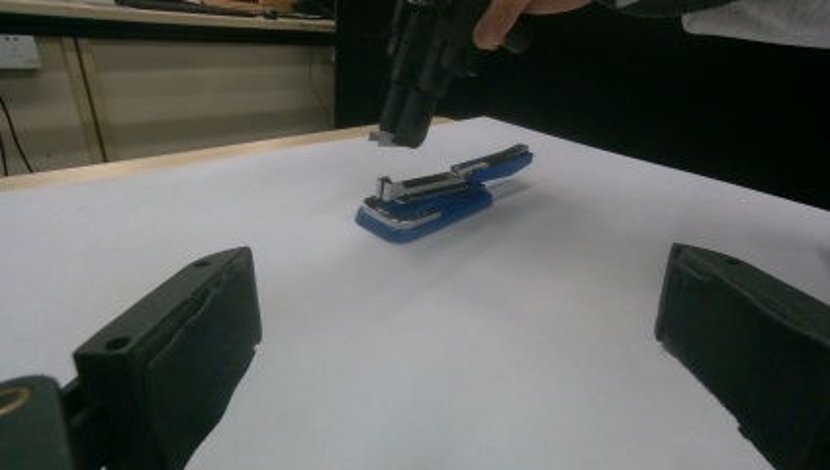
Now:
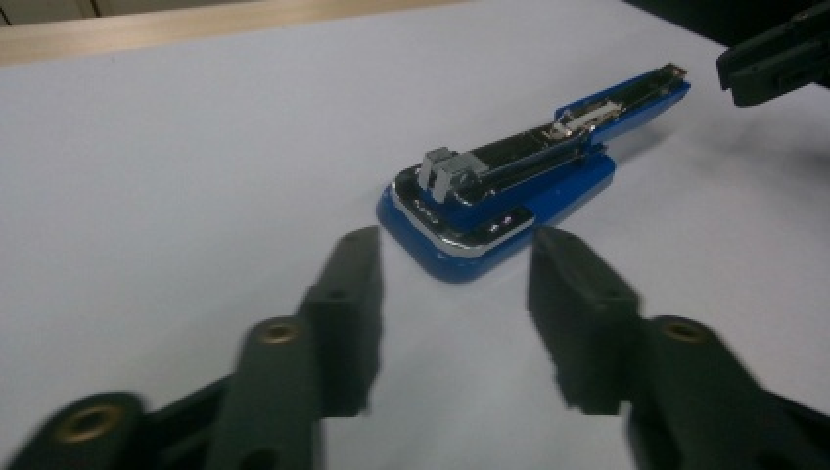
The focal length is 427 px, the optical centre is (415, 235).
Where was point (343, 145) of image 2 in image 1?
[333, 197]
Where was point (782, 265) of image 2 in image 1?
[591, 233]
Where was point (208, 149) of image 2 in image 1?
[258, 201]
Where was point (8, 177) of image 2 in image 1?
[157, 215]
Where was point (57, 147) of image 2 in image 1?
[177, 204]
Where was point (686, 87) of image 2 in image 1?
[529, 154]
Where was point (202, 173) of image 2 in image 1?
[257, 210]
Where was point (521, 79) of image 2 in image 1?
[439, 165]
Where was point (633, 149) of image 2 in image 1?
[507, 191]
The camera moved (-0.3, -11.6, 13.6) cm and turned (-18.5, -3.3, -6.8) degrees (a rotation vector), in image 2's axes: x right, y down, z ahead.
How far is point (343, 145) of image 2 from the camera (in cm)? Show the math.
In image 1: (333, 197)
Lens distortion: small
Corrected for the turn = (333, 197) rotated by (18.5, 3.3, 6.8) degrees = (366, 41)
Disparity in y = 41 - 145 = -104 px
Pixels from centre = 41 - 235 = -194 px
Depth = (focal length * move down - pixels from centre * move ahead) / disparity = (427 * (-11.6) - (-194) * 13.6) / (-104) = (-4953.2 - (-2638.4)) / (-104) = -2314.8 / (-104) = 22.3 cm
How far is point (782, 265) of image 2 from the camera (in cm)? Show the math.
In image 1: (591, 233)
Lens distortion: small
Corrected for the turn = (591, 233) rotated by (18.5, 3.3, 6.8) degrees = (638, 113)
Disparity in y = 113 - 265 = -152 px
Pixels from centre = 113 - 235 = -122 px
Depth = (focal length * move down - pixels from centre * move ahead) / disparity = (427 * (-11.6) - (-122) * 13.6) / (-152) = (-4953.2 - (-1659.2)) / (-152) = -3294 / (-152) = 21.7 cm
